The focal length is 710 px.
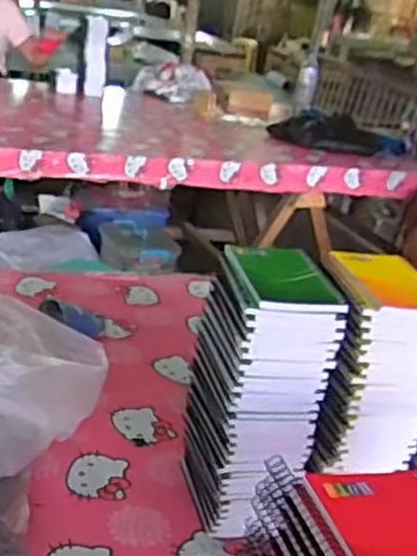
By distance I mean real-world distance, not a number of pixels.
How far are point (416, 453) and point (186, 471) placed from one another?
257mm

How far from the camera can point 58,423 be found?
71.3 centimetres

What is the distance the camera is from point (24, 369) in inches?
25.20

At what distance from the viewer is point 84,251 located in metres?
2.754

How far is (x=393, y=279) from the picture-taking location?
744 mm

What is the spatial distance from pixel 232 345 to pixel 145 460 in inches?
10.34

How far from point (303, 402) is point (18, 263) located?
1.884 metres

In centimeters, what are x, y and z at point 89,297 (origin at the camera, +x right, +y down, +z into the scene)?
(-21.2, 3.6, 125.9)

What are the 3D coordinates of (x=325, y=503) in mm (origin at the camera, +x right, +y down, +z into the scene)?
(67, 131, 409)

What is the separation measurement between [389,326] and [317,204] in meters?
2.021

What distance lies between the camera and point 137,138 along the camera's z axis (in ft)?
9.586

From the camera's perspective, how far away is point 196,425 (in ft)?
2.575

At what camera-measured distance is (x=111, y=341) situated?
1123 mm

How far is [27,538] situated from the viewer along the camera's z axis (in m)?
0.670

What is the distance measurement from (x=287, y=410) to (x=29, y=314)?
321 mm

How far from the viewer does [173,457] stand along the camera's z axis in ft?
2.808

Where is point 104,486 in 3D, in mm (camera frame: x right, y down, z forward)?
(-118, 239, 787)
